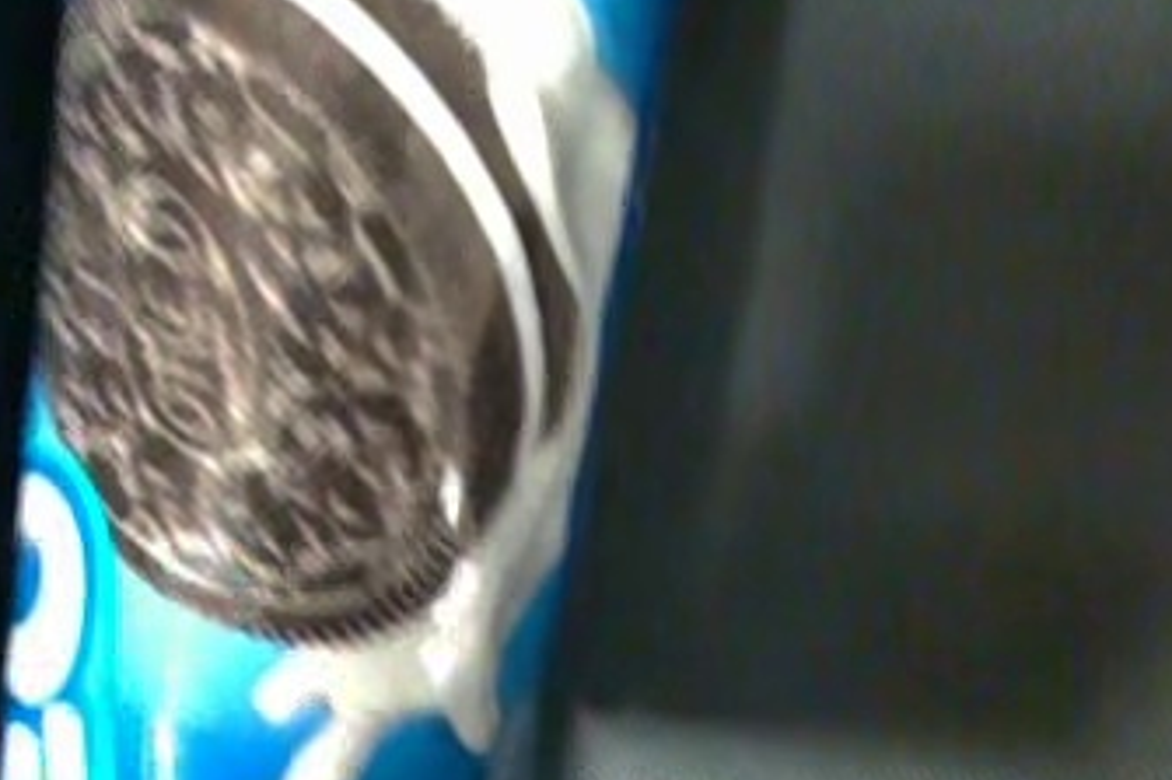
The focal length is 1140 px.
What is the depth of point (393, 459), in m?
0.073
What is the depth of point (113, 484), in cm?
7.4
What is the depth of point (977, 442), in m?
0.102
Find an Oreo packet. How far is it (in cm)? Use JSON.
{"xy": [355, 43], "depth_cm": 6.7}
